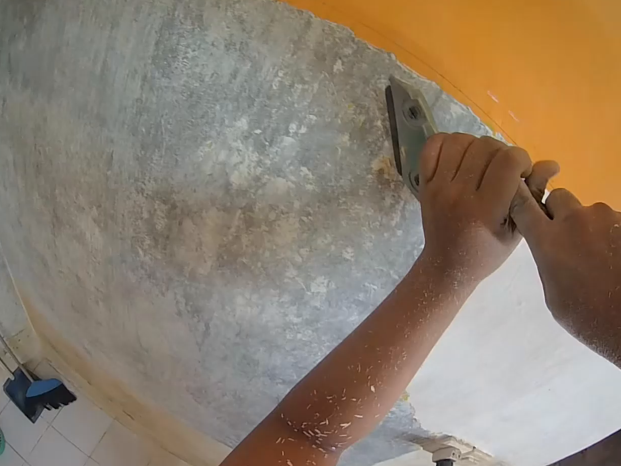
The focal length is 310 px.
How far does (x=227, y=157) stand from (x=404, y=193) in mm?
184

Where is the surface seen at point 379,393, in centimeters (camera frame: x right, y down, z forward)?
(6.1, 13.4, 23.4)

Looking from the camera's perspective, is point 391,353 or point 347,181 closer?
point 391,353

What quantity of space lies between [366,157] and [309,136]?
0.056m

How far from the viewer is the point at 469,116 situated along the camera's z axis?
0.228 m

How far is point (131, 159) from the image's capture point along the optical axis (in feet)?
1.173

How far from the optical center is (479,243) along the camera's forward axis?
0.186 metres

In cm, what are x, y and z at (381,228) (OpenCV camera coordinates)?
(7.2, -0.5, 31.0)

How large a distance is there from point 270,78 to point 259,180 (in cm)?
10.8

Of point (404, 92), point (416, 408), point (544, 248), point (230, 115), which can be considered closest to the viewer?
point (544, 248)

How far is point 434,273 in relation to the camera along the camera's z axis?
229 millimetres

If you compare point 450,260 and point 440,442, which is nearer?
point 450,260

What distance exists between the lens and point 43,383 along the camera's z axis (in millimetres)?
1133

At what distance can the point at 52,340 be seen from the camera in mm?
1028

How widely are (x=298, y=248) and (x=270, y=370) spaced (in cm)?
26.8

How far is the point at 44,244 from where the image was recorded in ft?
1.899

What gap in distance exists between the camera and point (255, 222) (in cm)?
35.2

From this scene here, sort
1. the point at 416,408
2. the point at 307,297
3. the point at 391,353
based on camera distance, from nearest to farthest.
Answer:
the point at 391,353 → the point at 307,297 → the point at 416,408

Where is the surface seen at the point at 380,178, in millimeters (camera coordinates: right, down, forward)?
(65, -51, 284)

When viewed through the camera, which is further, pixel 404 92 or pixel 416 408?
pixel 416 408

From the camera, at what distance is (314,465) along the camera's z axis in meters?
0.214

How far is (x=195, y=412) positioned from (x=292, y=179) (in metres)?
0.799

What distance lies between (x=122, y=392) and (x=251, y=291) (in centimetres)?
101.0
